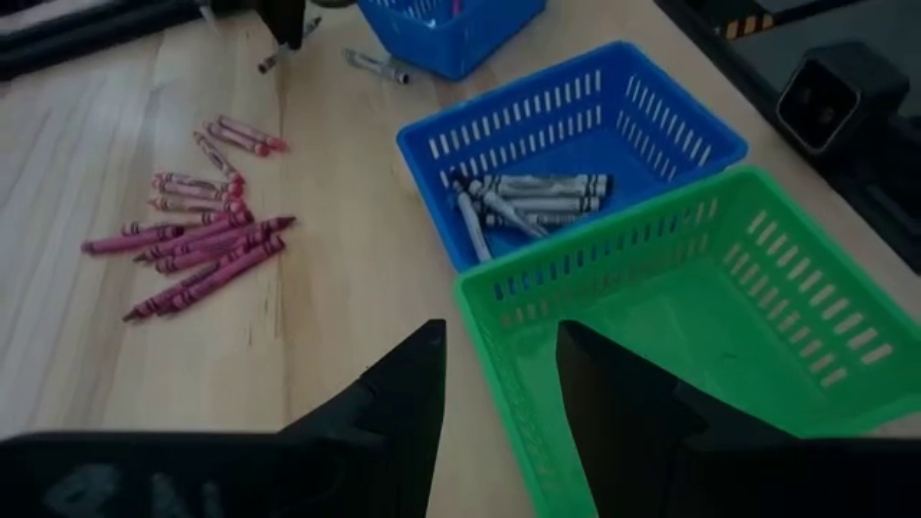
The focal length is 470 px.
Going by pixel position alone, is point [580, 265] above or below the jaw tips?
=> Point [580, 265] appears above the jaw tips in the photo.
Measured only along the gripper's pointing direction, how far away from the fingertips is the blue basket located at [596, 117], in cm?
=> 22.9cm ahead.
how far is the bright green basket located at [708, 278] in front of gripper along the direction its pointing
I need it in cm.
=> Roughly 13.3cm.
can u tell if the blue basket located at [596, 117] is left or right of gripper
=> Pretty sure it's right.
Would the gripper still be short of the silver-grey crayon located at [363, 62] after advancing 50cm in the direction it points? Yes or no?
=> no
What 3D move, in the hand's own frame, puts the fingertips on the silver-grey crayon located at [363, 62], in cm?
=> The hand-frame displacement from the fingertips to the silver-grey crayon located at [363, 62] is 10.0cm to the left, 8.2cm up and 35.2cm forward.
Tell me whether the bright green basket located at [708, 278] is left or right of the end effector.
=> That's right.
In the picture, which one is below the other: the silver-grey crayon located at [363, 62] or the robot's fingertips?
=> The robot's fingertips appear below the silver-grey crayon located at [363, 62] in the picture.
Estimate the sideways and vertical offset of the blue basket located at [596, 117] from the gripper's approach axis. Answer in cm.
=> Aligning the claw with the blue basket located at [596, 117] in the gripper frame takes 7.8cm to the right and 4.1cm up.
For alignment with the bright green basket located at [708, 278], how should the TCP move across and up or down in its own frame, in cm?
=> The in-plane displacement from the gripper axis to the bright green basket located at [708, 278] amounts to 12.0cm to the right and 3.6cm down.
